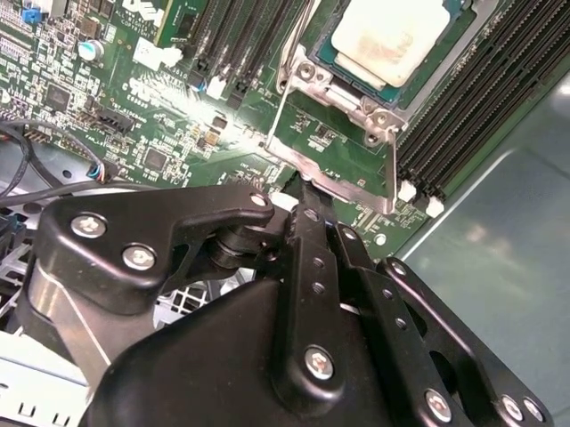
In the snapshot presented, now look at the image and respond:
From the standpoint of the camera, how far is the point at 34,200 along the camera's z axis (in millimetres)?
196

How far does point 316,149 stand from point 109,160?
12.0 centimetres

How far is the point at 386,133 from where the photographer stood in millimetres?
189

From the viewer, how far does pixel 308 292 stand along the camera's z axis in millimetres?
79

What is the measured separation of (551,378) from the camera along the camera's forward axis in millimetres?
287

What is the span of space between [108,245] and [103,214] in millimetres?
10

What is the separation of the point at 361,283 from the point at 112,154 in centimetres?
16.9

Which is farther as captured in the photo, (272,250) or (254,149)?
(254,149)

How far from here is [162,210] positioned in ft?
0.281

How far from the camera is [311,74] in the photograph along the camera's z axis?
6.75 inches

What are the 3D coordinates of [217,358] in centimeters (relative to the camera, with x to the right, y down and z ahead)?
(-1.1, 2.5, 6.1)

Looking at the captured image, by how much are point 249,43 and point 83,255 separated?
5.49 inches

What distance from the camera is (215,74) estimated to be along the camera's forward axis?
0.168m

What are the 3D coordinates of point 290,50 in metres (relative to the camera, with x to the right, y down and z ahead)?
(0.004, -0.078, 0.170)

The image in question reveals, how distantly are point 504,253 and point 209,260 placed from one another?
14.4cm

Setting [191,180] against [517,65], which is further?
[191,180]

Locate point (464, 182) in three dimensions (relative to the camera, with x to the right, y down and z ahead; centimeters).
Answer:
(10.6, -1.7, 20.5)

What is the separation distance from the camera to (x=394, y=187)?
18.7cm

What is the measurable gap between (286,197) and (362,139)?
79 millimetres

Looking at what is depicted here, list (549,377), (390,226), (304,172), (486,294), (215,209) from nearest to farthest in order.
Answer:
(215,209), (304,172), (486,294), (390,226), (549,377)

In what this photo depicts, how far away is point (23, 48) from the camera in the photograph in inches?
6.86

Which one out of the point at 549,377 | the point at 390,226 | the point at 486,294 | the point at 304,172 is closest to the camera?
the point at 304,172

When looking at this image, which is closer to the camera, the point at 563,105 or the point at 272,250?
the point at 272,250
